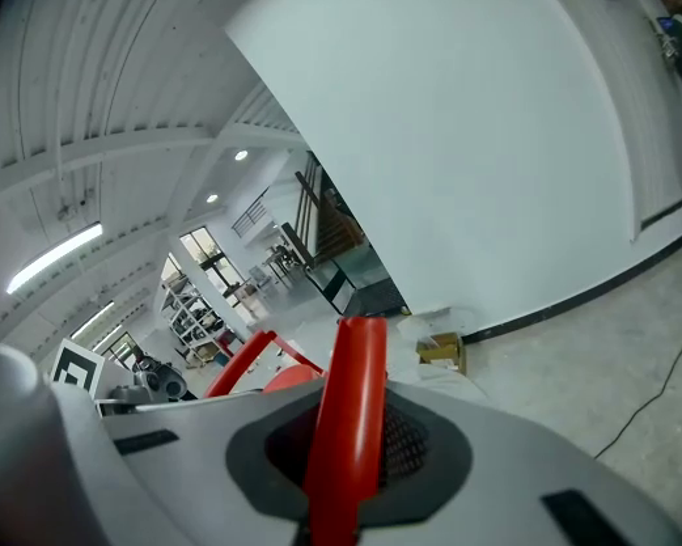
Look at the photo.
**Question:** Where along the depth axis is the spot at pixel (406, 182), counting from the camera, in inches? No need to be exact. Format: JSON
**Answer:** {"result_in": 31}

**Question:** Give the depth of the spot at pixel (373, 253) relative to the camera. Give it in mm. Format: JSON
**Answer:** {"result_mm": 2959}

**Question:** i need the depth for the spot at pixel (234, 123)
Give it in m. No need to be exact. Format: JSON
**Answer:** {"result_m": 2.13}

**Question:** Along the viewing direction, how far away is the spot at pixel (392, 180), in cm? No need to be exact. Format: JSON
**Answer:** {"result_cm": 82}

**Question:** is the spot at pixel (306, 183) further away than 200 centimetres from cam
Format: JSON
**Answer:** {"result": true}

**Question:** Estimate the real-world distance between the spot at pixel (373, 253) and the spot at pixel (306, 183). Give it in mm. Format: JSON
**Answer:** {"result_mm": 4325}

